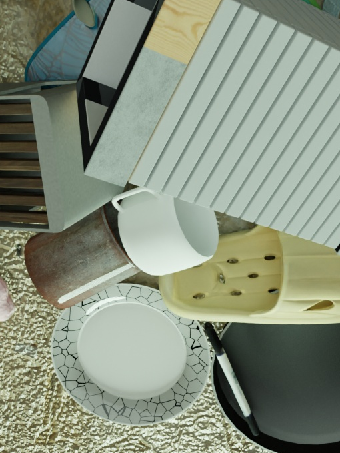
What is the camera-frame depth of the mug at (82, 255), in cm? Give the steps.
Edge pixels: (31, 280), (120, 240)
True size across the line of sight ≈ 10.4 cm
Apparent size = √((120 - 31)² + (280 - 240)²) = 98 px
Focal length ≈ 610 px
Depth = focal length · true size / apparent size = 610 · 10.4 / 98 = 64.7 cm
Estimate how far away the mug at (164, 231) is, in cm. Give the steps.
Edge pixels: (118, 232), (219, 233)
True size across the line of sight ≈ 10.0 cm
Apparent size = √((219 - 118)² + (233 - 232)²) = 101 px
Depth = focal length · true size / apparent size = 610 · 10.0 / 101 = 60.4 cm
